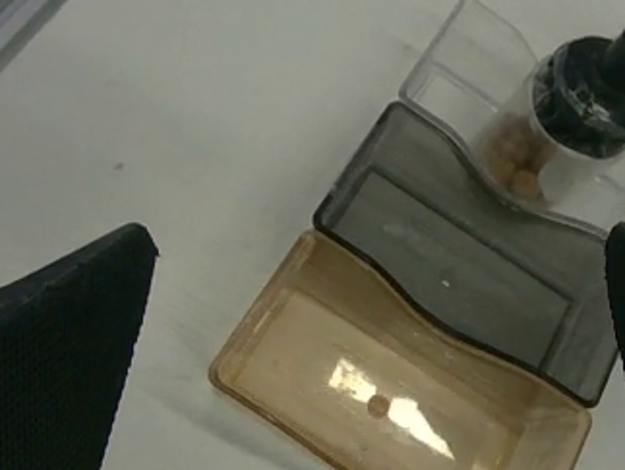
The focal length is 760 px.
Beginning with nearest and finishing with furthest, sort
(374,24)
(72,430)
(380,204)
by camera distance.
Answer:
(72,430), (380,204), (374,24)

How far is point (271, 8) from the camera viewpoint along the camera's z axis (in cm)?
45.3

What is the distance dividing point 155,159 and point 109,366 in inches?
11.58

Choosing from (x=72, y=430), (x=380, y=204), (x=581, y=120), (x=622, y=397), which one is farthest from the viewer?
(x=622, y=397)

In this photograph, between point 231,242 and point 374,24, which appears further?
point 374,24

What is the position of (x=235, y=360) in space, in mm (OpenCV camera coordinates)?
(-36, 59, 375)

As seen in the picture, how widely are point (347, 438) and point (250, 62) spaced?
21.5 cm

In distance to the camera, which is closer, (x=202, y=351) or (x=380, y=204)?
(x=380, y=204)

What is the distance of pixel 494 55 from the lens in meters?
0.467

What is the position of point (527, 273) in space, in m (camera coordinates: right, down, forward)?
(0.110, 0.020, 0.380)

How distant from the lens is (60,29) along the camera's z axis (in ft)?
1.409

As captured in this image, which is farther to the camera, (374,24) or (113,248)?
(374,24)

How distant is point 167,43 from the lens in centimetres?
43.7

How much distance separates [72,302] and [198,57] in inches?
13.29

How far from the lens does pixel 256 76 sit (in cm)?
43.9

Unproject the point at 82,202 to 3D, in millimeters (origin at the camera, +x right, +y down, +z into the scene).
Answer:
(-117, -18, 405)

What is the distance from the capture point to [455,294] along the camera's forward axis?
0.372 meters

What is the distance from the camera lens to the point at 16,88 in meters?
0.416

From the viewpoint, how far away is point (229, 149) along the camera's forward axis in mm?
424

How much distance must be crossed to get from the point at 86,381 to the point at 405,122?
0.892ft

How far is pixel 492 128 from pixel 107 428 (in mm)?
315

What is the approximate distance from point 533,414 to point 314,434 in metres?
0.113

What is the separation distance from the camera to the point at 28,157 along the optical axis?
0.407 m
